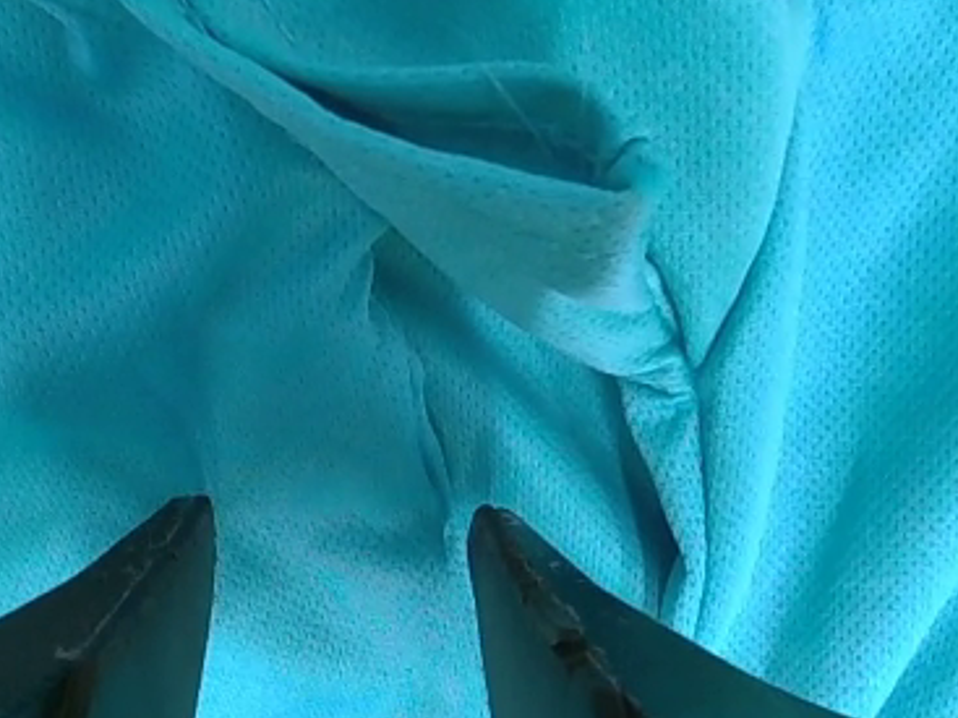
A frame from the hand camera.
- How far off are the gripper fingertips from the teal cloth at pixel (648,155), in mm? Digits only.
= 67
